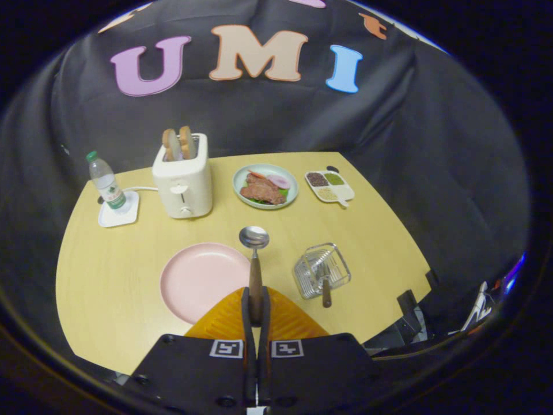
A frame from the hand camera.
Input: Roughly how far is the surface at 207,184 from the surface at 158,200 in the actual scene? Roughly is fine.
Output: around 20 cm
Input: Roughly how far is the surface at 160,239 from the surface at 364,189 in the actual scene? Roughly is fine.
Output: around 75 cm
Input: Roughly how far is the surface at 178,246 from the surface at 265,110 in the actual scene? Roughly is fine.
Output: around 65 cm
